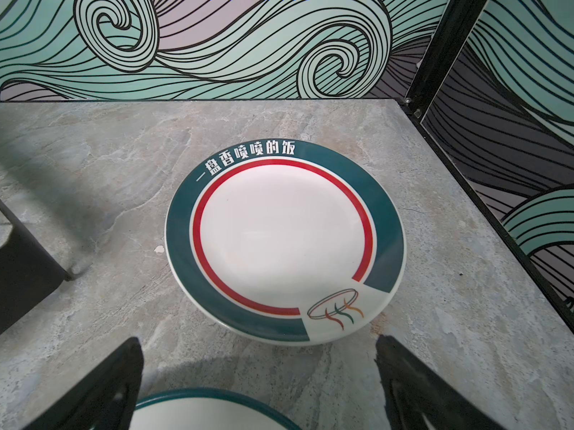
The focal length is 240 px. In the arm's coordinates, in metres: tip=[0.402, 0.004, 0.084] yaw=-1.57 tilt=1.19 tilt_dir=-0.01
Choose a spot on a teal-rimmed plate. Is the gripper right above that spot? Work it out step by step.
Teal-rimmed plate: pixel (284, 238)
Spot straight below the gripper: (252, 383)
Gap right in the picture ~ 0.028 m
Gap up in the picture ~ 0.101 m
Picture right, in the arm's axes = (cos(yaw), sin(yaw)) = (cos(-1.57), sin(-1.57)) = (0.001, -1.000)
Picture up, in the arm's axes = (-sin(yaw), cos(yaw)) = (1.000, 0.001)
Move = gap right * picture right + gap up * picture up = 0.028 * (0.001, -1.000) + 0.101 * (1.000, 0.001) = (0.101, -0.028) m
Goal = tip + move = (0.402, 0.004) + (0.101, -0.028) = (0.503, -0.024) m
Length of the move = sqrt(0.101**2 + (-0.028)**2) = 0.105 m
Lined up (within 0.02 m)? 0.105 >= 0.02, so no
